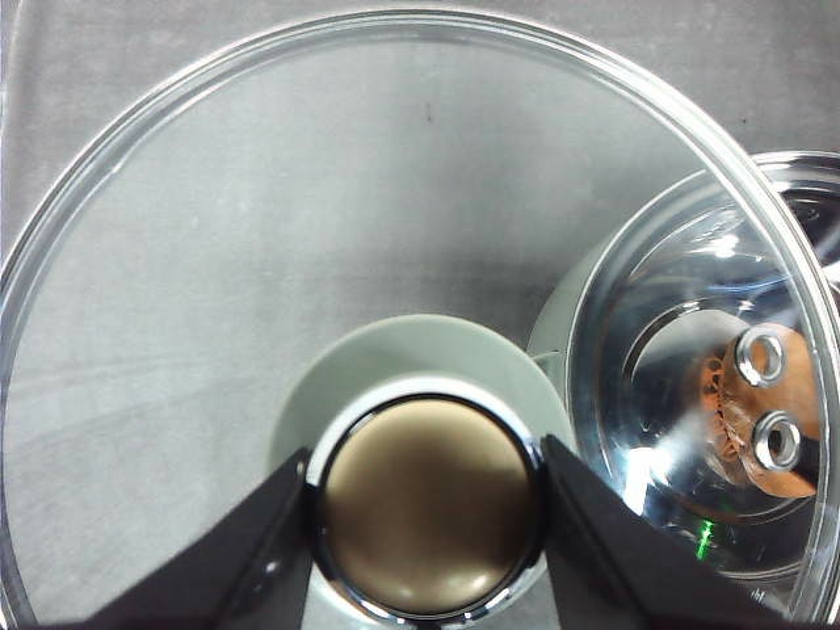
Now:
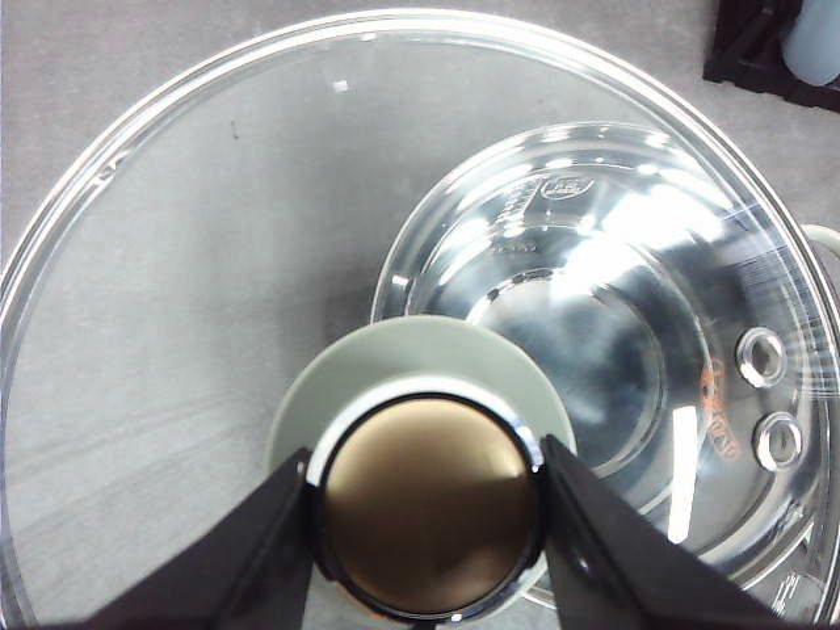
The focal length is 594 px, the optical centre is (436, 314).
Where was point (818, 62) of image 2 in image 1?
out of view
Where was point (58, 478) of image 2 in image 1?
[224, 410]
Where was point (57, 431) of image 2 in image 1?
[230, 367]
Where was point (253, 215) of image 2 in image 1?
[435, 197]
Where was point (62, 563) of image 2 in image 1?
[215, 490]
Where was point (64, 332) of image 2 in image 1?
[250, 278]
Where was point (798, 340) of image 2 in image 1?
out of view
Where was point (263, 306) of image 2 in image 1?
[430, 286]
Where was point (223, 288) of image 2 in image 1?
[397, 262]
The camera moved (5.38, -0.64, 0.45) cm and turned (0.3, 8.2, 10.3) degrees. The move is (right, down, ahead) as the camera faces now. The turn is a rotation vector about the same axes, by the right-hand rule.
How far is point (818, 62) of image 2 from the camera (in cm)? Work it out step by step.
Match in image 1: out of view, so can't triangulate
Depth by eye ≈ 41.8 cm
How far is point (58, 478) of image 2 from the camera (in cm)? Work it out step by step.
Match in image 1: (224, 410)
Lens distortion: small
Without the rotation = (224, 410) rotated by (-0.3, -8.2, -10.3) degrees = (145, 466)
Disparity in x = 145 - 58 = 87 px
Pixels from centre = 145 - 436 = -291 px
Depth = (focal length · move right - pixels from centre · move ahead) / disparity = (594 · 5.38 - (-291) · 0.45) / 87 = (3195.72 - (-130.95)) / 87 = 3326.67 / 87 = 38.2 cm
